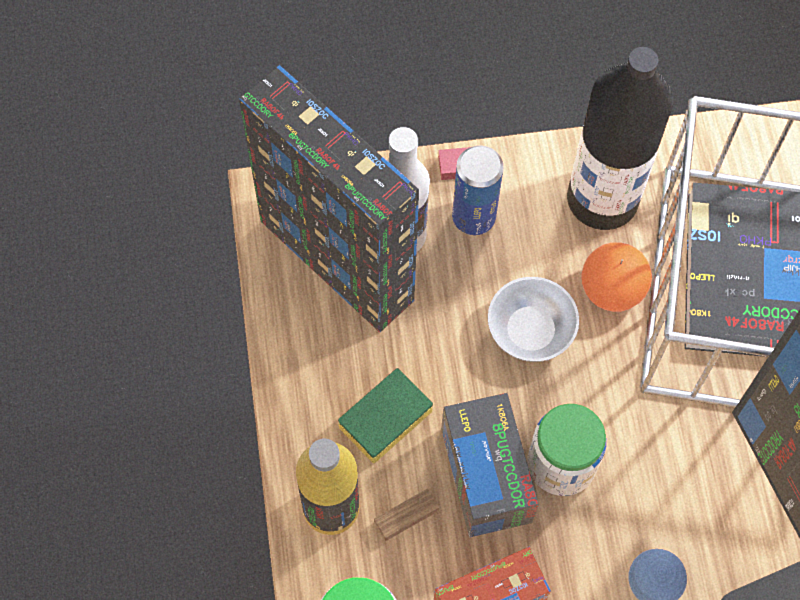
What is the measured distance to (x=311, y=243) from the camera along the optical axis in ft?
5.591

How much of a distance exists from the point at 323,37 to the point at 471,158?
1157 millimetres

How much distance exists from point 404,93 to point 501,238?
987 millimetres

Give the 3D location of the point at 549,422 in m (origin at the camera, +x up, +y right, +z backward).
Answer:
(-0.131, 0.159, -1.598)

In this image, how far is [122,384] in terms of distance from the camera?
2.506 metres

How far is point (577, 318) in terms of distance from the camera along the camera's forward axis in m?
1.720

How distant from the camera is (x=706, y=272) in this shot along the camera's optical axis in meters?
1.749

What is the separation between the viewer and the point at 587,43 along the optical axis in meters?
2.775

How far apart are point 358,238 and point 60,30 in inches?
55.78

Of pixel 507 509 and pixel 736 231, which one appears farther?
pixel 736 231

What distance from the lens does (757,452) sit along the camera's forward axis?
154.9 centimetres

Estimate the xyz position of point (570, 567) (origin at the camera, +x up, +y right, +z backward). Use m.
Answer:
(-0.293, 0.187, -1.642)

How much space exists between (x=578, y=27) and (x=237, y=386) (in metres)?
0.932

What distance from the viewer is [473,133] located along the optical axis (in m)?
2.699

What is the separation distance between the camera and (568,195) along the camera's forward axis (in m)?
1.807

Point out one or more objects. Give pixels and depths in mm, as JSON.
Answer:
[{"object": "bowl", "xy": [533, 319], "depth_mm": 1752}, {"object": "can", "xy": [477, 190], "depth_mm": 1686}]

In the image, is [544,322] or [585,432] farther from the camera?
[544,322]
